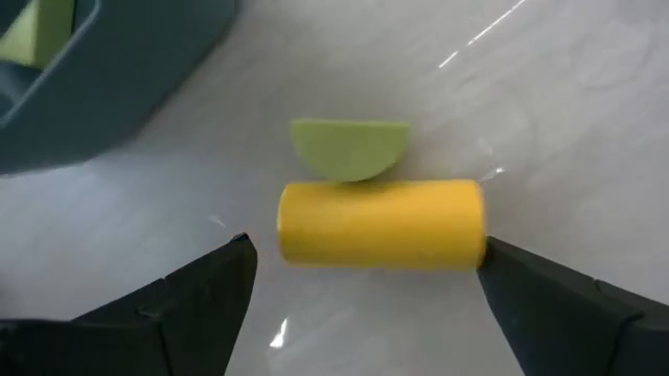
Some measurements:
(1) How far away does point (489, 53) sit from the point where this was shot?
A: 13 cm
B: 7 cm
C: 3 cm
D: 4 cm
Solution: A
(2) please estimate depth for the yellow cylinder near (382, 221)
A: 11 cm
B: 3 cm
C: 7 cm
D: 5 cm
Solution: A
(3) What is the direct line distance between the yellow cylinder near (382, 221) and point (640, 244)?
A: 7 cm
B: 10 cm
Solution: B
(4) Please tell me the depth of the pale green half-round block near (348, 148) as seen from the camera.
A: 11 cm
B: 8 cm
C: 15 cm
D: 5 cm
Solution: A
(5) camera to point (622, 201) distance pls
A: 12 cm
B: 22 cm
Solution: A
